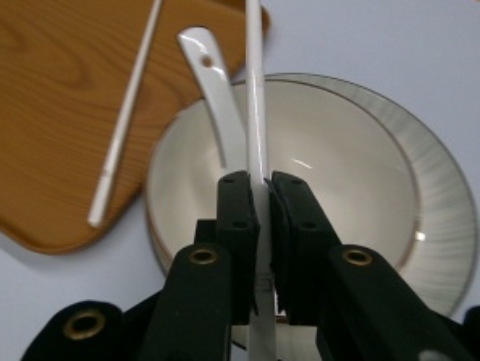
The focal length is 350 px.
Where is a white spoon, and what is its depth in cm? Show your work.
Position in the image: (214, 83)
Edges: (206, 102), (234, 93)
Size in the image = sqrt((234 - 206)^2 + (102 - 93)^2) = 29 px
Real size: about 1.4 cm
Depth = focal length * real size / size in the image = 350 * 1.4 / 29 = 16.9 cm
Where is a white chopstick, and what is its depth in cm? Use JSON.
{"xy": [256, 115], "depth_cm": 11.7}
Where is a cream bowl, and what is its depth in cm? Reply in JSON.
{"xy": [338, 170], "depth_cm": 18.6}
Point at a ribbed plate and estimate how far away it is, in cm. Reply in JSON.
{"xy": [445, 229], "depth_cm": 18.8}
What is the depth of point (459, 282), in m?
0.171
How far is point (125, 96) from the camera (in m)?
0.264
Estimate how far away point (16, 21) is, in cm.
30.3
